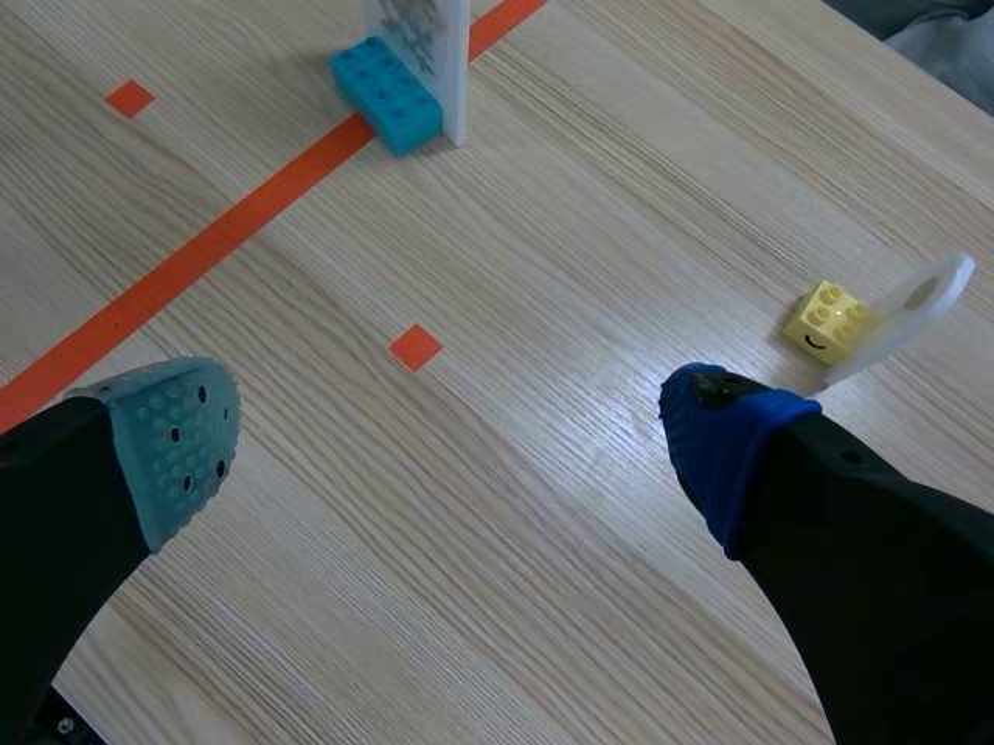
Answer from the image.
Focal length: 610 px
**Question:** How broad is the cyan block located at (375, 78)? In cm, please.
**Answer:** 3.6cm

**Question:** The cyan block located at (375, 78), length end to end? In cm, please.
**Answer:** 6.4cm

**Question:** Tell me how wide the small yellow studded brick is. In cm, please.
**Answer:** 3.6cm

